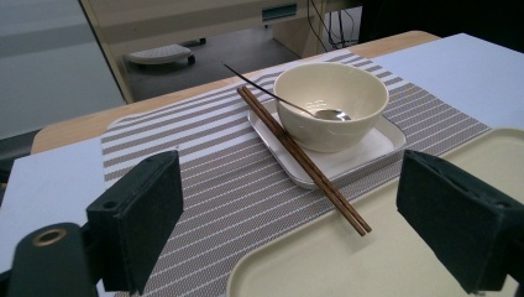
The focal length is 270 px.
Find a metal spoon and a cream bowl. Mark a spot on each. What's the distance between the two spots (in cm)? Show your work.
Metal spoon: pixel (334, 114), depth ≈ 33.4 cm
Cream bowl: pixel (320, 86), depth ≈ 33.5 cm
Gap in the image plane ≈ 3.9 cm
Depth gap = 33.5 - 33.4 = 0.1 cm
Distance = sqrt(gap in the image plane^2 + depth gap^2) = sqrt(3.9^2 + 0.1^2) = 3.9 cm
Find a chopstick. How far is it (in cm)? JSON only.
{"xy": [339, 201], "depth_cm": 23.8}
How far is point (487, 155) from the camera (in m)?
0.30
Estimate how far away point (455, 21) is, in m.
1.13
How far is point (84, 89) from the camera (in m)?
1.21
